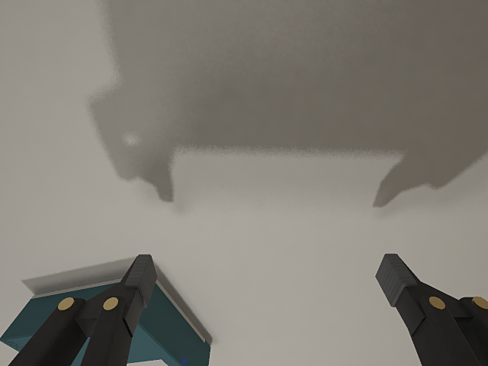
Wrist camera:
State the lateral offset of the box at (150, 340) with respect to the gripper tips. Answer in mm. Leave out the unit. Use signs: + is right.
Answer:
-65
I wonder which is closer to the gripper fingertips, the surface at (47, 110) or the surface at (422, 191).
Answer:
surface at (422, 191)
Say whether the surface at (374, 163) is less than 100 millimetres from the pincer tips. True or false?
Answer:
true
